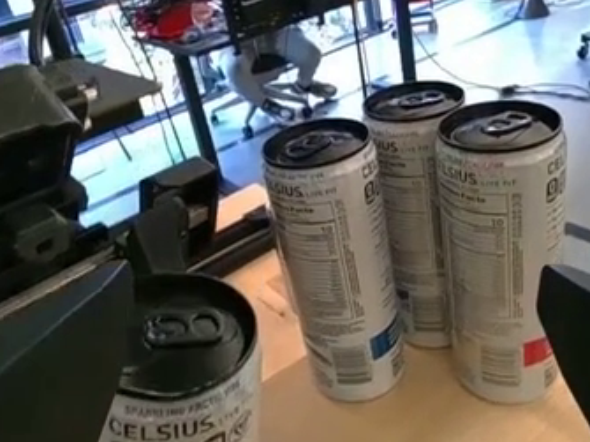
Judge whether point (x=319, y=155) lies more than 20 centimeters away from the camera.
Yes.
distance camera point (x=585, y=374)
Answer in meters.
0.094 meters.
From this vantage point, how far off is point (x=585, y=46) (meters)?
3.350 meters.
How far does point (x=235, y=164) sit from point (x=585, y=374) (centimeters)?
298.8 centimeters.
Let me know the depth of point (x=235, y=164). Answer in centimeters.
304.1 centimeters.
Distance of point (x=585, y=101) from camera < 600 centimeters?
Yes.
